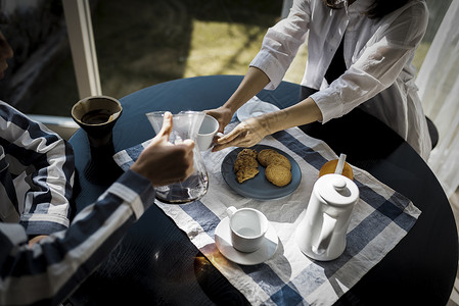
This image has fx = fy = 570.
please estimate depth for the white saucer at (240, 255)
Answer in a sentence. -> The depth is 120 centimeters.
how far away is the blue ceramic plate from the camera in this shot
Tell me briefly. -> About 138 centimeters.
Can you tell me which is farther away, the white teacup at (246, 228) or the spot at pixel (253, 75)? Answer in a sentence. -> The spot at pixel (253, 75) is more distant.
